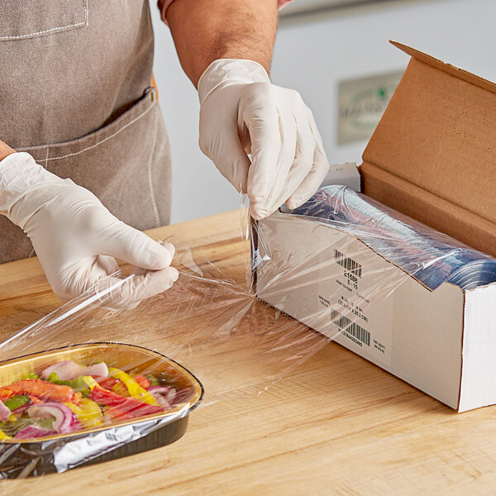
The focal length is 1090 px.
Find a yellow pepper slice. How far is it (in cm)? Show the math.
Pixel: (133, 387)
Endpoints: (111, 368), (159, 405)
Size in pixels = √((159 - 111)² + (405 - 368)²) = 61 px
Physical size ≈ 5.3 cm
Depth = focal length × physical size / size in pixels = 1090 × 5.3 / 61 = 94.7 cm
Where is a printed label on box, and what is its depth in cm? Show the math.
Pixel: (358, 300)
Endpoints: (343, 245), (378, 361)
Size in pixels = √((378 - 343)² + (361 - 245)²) = 121 px
Physical size ≈ 11.7 cm
Depth = focal length × physical size / size in pixels = 1090 × 11.7 / 121 = 105.4 cm
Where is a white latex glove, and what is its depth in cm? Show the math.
Pixel: (259, 135)
Endpoints: (213, 62), (302, 202)
Size in pixels = √((302 - 213)² + (202 - 62)²) = 166 px
Physical size ≈ 17.5 cm
Depth = focal length × physical size / size in pixels = 1090 × 17.5 / 166 = 114.9 cm
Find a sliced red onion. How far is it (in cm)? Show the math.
Pixel: (74, 369)
Endpoints: (41, 372), (107, 369)
Size in pixels = √((107 - 41)² + (372 - 369)²) = 66 px
Physical size ≈ 6.0 cm
Depth = focal length × physical size / size in pixels = 1090 × 6.0 / 66 = 99.1 cm
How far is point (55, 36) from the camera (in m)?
1.31
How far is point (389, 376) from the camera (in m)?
1.04
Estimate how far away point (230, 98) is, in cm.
117.5
